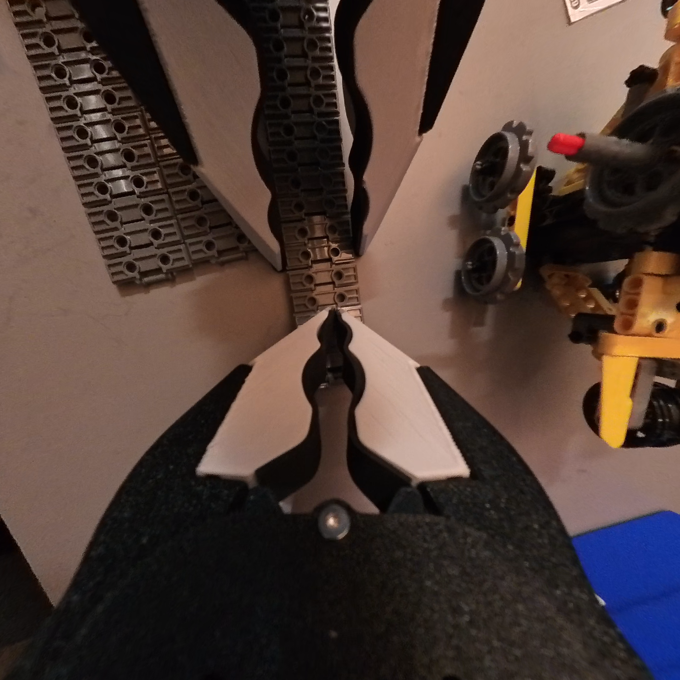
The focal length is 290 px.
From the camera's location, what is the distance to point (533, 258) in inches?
6.85

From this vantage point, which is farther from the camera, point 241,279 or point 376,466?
point 241,279

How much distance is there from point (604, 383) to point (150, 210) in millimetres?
216

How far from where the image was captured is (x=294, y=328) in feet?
0.54

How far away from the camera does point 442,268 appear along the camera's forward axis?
171mm

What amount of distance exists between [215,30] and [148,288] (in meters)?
0.12

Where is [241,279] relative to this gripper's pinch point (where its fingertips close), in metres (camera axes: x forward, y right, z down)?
(0.003, -0.054, -0.018)

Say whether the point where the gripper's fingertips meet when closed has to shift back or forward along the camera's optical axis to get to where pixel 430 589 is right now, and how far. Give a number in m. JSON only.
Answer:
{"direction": "back", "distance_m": 0.109}

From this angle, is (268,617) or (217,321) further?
(217,321)

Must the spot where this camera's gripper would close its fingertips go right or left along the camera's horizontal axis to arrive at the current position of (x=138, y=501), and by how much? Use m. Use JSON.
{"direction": "left", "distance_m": 0.041}

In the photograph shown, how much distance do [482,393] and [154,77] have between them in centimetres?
20.9

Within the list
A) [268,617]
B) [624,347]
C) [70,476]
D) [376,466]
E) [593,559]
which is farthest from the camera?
[593,559]

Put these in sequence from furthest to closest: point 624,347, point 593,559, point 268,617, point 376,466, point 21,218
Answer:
point 593,559, point 21,218, point 624,347, point 376,466, point 268,617

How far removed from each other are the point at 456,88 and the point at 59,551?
34.1 cm

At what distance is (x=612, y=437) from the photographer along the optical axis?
0.12 meters

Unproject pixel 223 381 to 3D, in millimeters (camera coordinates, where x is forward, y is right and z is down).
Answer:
(90, -37, 13)

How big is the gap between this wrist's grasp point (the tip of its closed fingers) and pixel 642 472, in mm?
266

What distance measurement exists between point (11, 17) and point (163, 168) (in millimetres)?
77

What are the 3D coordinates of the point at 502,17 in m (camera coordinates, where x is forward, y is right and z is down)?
(0.155, 0.088, -0.175)

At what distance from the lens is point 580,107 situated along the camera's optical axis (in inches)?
6.64

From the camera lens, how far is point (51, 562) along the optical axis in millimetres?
162

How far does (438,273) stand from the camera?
0.17 m

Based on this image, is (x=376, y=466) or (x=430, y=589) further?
(x=376, y=466)

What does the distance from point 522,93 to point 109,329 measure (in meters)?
0.26

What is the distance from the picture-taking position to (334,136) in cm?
14.5

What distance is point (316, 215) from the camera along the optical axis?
153 mm

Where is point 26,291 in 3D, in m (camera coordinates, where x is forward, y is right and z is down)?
(0.140, -0.154, -0.024)
